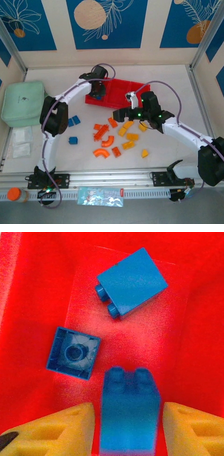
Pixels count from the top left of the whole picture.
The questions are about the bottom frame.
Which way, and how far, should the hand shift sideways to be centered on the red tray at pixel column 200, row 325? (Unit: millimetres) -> right: 48 mm
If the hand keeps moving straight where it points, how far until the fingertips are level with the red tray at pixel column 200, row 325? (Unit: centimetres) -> approx. 4.7 cm
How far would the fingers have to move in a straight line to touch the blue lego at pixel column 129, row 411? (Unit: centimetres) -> approx. 0.6 cm
